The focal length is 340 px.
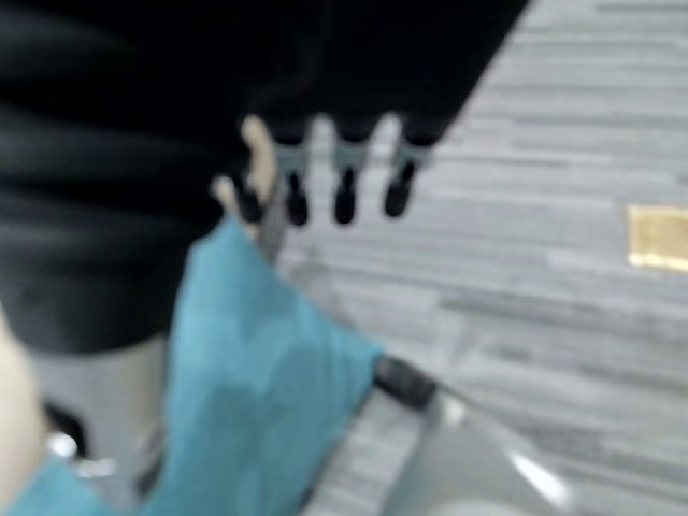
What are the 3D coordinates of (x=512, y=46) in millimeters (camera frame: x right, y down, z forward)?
(403, -498, 743)

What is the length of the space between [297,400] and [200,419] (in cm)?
12.0

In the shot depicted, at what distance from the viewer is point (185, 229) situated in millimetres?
70

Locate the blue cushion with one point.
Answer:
[258,376]

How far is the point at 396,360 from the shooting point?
528 mm

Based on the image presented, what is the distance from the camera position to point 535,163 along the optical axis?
2.084ft

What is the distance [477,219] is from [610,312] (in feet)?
0.809

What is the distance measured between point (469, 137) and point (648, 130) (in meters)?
0.306

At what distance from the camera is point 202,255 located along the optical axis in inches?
12.93

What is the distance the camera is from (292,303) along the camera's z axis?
0.408 meters

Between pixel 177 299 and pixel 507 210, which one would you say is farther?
pixel 507 210

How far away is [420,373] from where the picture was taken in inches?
19.93

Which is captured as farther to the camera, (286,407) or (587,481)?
(587,481)

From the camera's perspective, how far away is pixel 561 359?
520 mm

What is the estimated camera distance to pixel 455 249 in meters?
0.611

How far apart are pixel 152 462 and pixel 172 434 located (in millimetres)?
178

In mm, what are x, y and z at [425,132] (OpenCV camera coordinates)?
(28, -40, 96)

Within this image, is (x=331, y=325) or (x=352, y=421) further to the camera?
(x=352, y=421)
